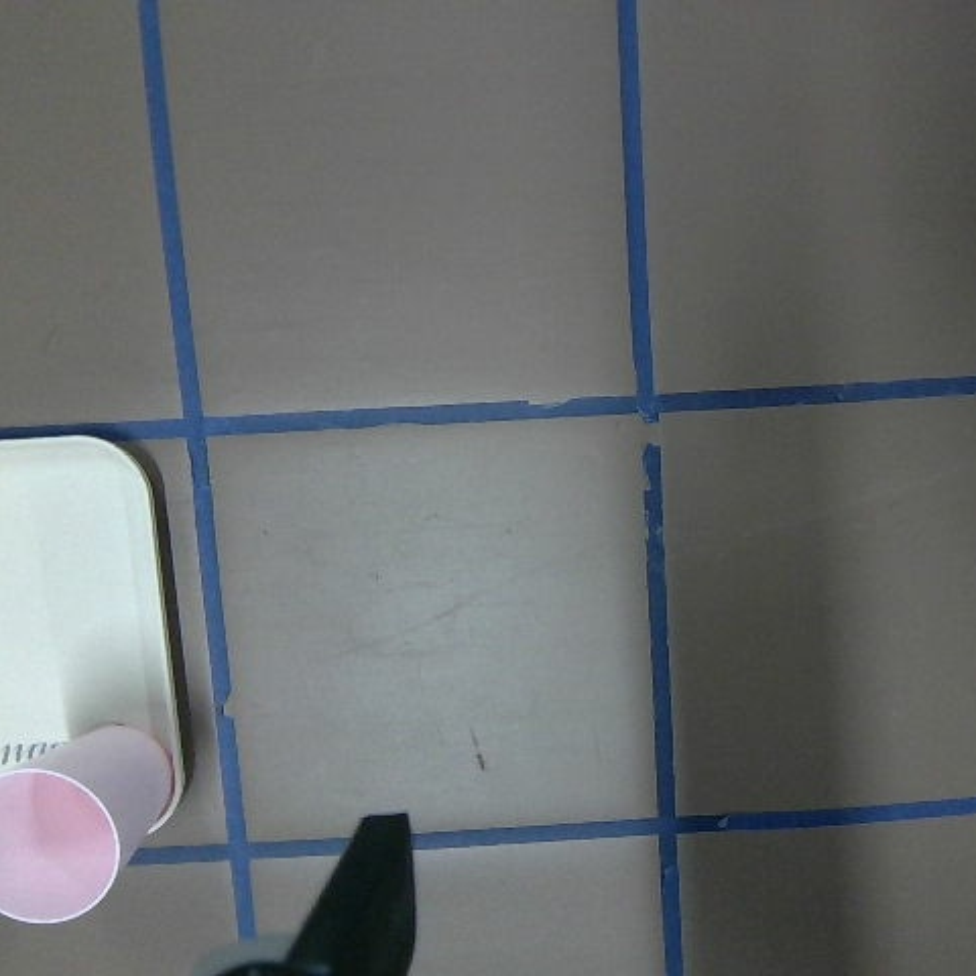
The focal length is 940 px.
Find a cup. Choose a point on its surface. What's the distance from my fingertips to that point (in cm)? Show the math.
Where the fingertips would meet: at (694, 830), depth ≈ 16.0 cm
Cup: at (57, 822), depth ≈ 48.7 cm
Ahead = object depth - fingertip depth = 48.7 - 16.0 = 32.7 cm
Right of the fingertips ≈ -30.5 cm
Down from the fingertips ≈ 11.4 cm
Distance = sqrt(ahead^2 + right^2 + down^2) = sqrt(32.7^2 + (-30.5)^2 + 11.4^2) = 46.1 cm
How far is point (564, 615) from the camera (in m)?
0.520
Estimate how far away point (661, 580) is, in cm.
51.9
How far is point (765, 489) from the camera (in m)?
0.514
